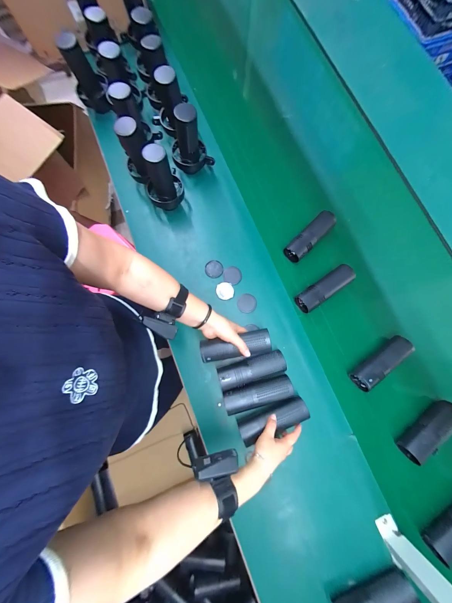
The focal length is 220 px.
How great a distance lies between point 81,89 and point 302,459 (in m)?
1.189

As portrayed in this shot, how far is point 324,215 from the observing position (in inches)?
24.52

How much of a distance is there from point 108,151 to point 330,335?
38.86 inches

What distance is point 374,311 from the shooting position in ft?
2.021

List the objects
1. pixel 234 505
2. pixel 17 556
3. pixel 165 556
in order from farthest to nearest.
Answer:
pixel 234 505 > pixel 165 556 > pixel 17 556

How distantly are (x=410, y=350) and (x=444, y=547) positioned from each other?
1.357 ft

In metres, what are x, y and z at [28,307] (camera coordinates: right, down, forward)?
(-0.168, 0.004, 0.192)

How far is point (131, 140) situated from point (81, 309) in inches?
19.08

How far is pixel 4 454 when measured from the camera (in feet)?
0.561

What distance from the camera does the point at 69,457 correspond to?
0.677 ft

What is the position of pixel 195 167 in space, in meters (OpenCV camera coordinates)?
(-0.085, -0.384, 0.642)

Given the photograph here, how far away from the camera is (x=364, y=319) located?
2.017ft

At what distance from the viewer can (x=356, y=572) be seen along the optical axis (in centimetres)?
48.7

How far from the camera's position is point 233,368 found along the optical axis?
1.753 ft

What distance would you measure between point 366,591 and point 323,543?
102mm

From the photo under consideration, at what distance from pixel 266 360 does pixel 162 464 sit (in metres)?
0.731

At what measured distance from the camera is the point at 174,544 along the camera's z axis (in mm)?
307

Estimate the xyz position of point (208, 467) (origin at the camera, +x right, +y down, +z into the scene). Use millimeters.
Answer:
(-28, 269, 362)

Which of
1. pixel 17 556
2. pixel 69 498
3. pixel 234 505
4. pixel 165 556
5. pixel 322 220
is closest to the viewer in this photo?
pixel 17 556

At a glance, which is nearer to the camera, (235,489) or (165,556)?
(165,556)

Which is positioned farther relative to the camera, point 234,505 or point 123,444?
point 123,444

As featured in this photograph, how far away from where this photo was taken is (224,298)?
0.614 m

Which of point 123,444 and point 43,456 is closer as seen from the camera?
point 43,456
